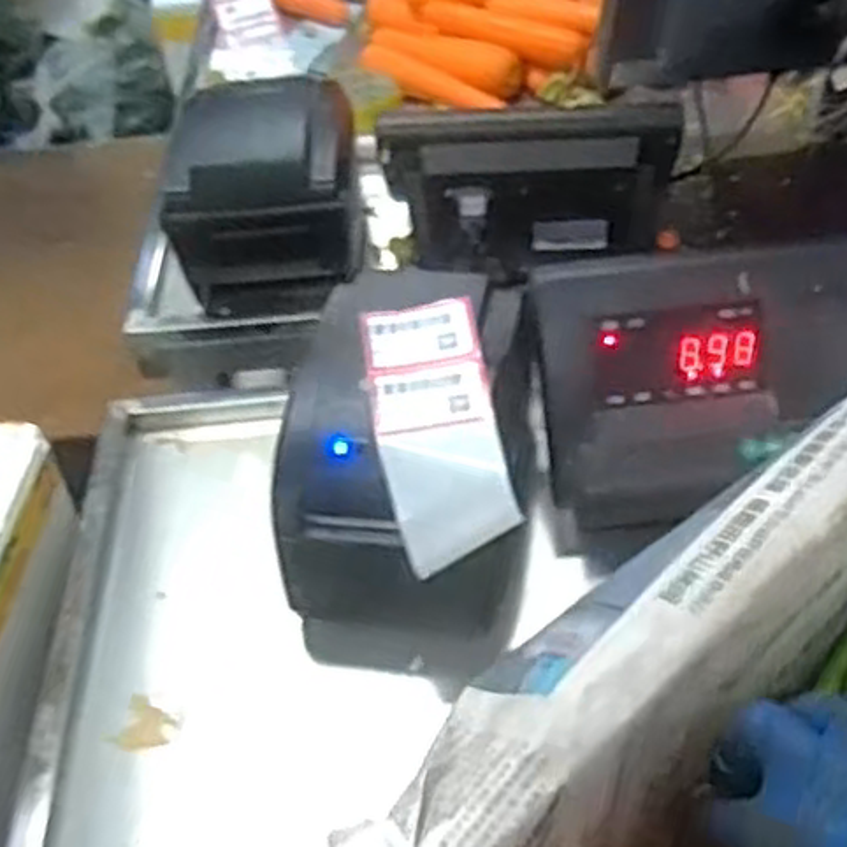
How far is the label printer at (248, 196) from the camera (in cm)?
99.1
